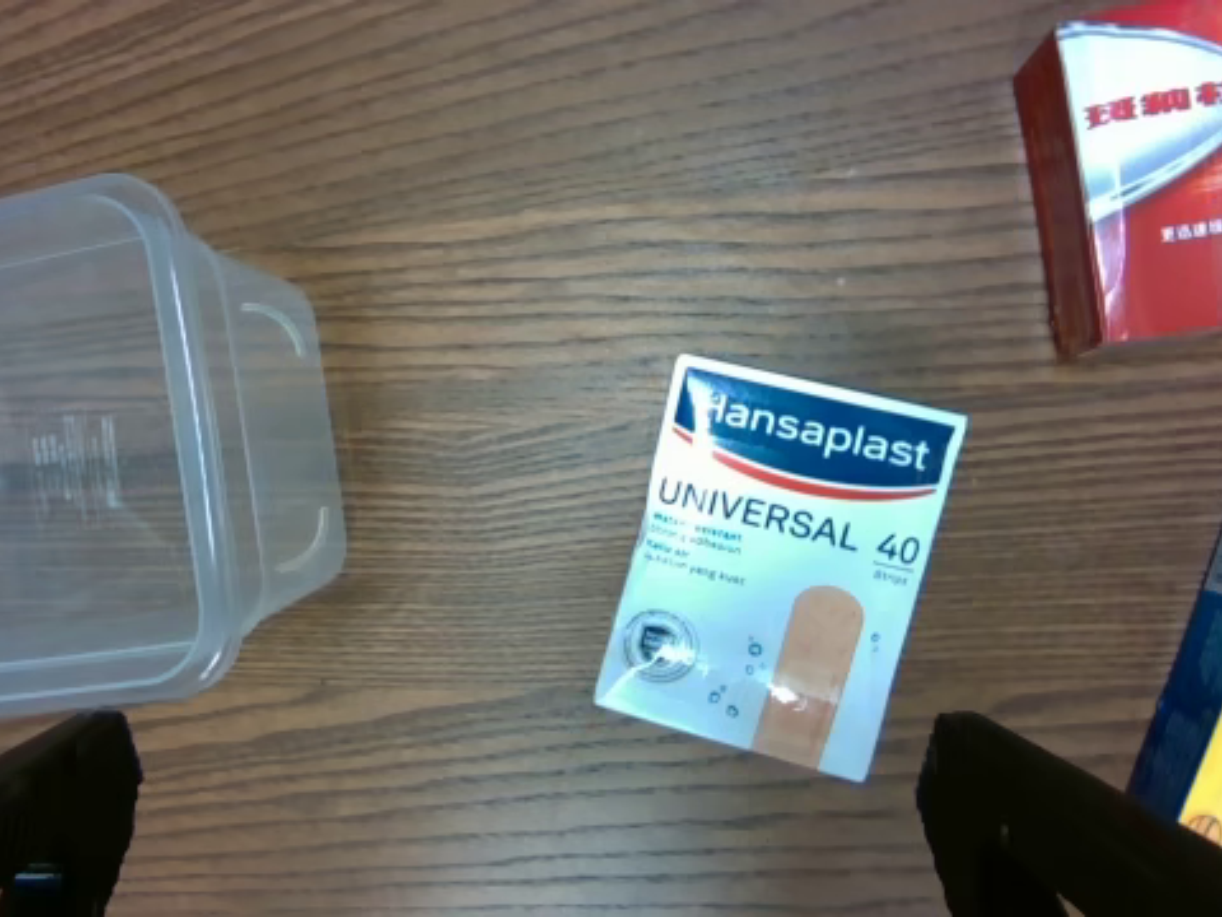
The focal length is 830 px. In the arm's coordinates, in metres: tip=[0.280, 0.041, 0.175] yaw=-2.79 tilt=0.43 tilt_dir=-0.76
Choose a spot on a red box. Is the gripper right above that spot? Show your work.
Red box: at (1202, 166)
Where the gripper would land: (631, 536)
Gap right in the image ≈ 0.147 m
Gap up in the image ≈ 0.105 m
Image right, in the arm's axes = (cos(yaw), sin(yaw)) = (cos(-2.79), sin(-2.79)) = (-0.939, -0.344)
Image up, in the arm's axes = (-sin(yaw), cos(yaw)) = (0.344, -0.939)
Move = gap right * image right + gap up * image up = 0.147 * (-0.939, -0.344) + 0.105 * (0.344, -0.939) = (-0.102, -0.149) m
Goal = tip + move = (0.280, 0.041) + (-0.102, -0.149) = (0.178, -0.108) m
Distance to move = sqrt((-0.102)^2 + (-0.149)^2) = 0.181 m
Lined up (within 0.02 m)? 0.181 >= 0.02, so no
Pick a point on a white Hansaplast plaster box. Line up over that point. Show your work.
White Hansaplast plaster box: at (780, 561)
Where the gripper would land: (631, 536)
Gap right in the image ≈ 0.044 m
Gap up in the image ≈ 0.000 m
Image right, in the arm's axes = (cos(yaw), sin(yaw)) = (cos(-2.79), sin(-2.79)) = (-0.939, -0.344)
Image up, in the arm's axes = (-sin(yaw), cos(yaw)) = (0.344, -0.939)
Move = gap right * image right + gap up * image up = 0.044 * (-0.939, -0.344) + 0.000 * (0.344, -0.939) = (-0.041, -0.015) m
Goal = tip + move = (0.280, 0.041) + (-0.041, -0.015) = (0.239, 0.026) m
Distance to move = sqrt((-0.041)^2 + (-0.015)^2) = 0.044 m
Lined up before the move (within 0.02 m)? 0.044 >= 0.02, so no
